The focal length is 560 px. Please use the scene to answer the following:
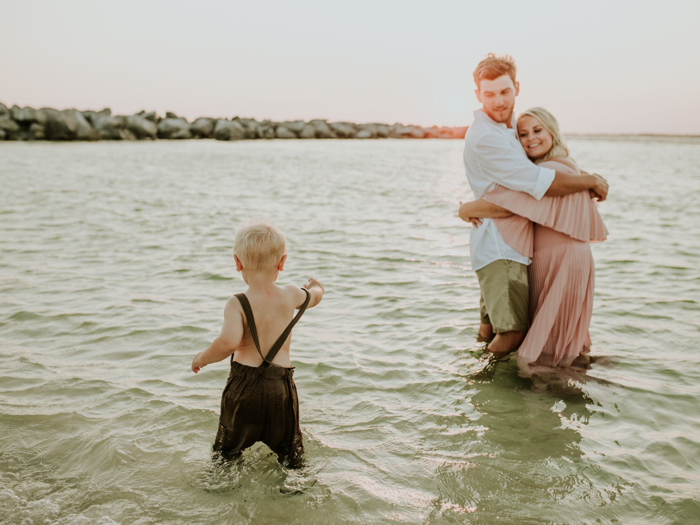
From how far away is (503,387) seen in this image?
4289 mm

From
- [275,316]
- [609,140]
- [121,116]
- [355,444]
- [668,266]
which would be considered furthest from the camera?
[609,140]

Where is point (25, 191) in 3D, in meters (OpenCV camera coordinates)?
(-8.64, -1.91, 15.11)

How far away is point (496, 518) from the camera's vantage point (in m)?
2.79

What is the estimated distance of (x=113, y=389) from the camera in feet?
14.0

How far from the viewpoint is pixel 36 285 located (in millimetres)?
6846

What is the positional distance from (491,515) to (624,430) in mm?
1403

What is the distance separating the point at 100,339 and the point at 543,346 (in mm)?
3920

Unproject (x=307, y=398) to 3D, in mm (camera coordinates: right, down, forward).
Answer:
(-320, 1015, 4212)

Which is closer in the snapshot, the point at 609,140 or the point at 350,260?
the point at 350,260

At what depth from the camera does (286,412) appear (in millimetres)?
2984

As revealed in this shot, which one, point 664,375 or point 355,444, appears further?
point 664,375

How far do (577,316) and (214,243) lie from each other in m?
6.67

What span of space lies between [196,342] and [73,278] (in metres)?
2.92

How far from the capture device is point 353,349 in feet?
16.8

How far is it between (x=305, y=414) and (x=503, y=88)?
104 inches

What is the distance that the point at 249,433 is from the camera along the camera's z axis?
2969 mm

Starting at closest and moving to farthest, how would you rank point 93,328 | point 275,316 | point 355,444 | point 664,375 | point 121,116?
point 275,316 < point 355,444 < point 664,375 < point 93,328 < point 121,116

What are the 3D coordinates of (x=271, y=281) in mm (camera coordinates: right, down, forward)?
(-412, 97, 2953)

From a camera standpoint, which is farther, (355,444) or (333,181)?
(333,181)

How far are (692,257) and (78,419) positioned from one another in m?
8.55

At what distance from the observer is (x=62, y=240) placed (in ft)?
31.0

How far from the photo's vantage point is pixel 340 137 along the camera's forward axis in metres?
63.4
